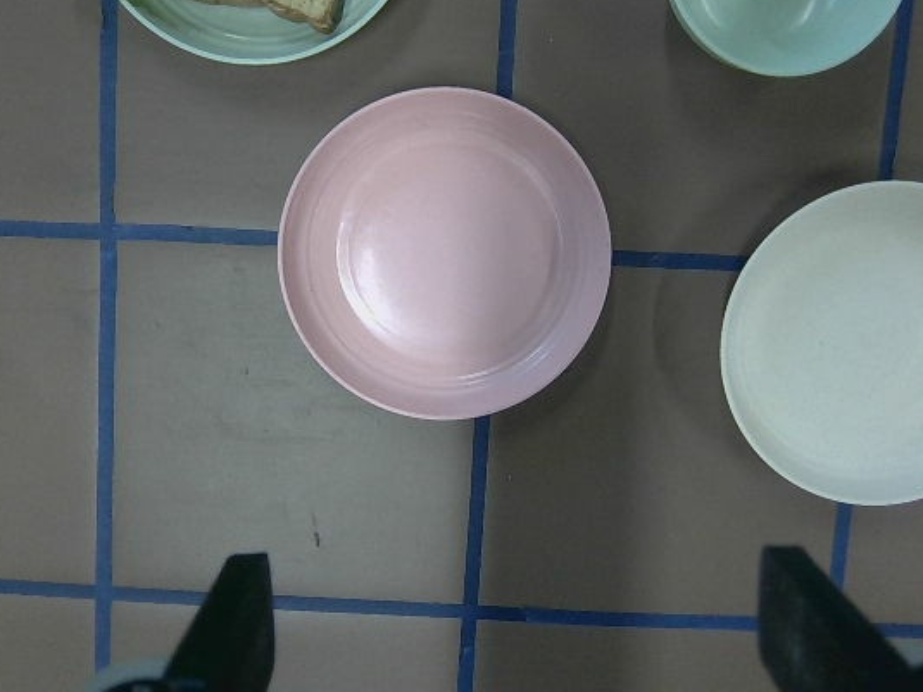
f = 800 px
### Should the TCP slide left or right to align with the pink plate @ (445, 247)?
Left.

### how far in front of the tool tip is the cream plate @ (860, 347), along the approach
(in mm)
Roughly 342 millimetres.

### camera view, up or down, to get the fingers pointed at the pink plate @ (445, 247)
Up.

### Which direction and how far sideways to align the fingertips with the cream plate @ (860, 347) (mm)?
Right: 247 millimetres.

### Quick check: fingertips to the pink plate @ (445, 247), along the approach axis, how far (mm)?
Roughly 344 millimetres.

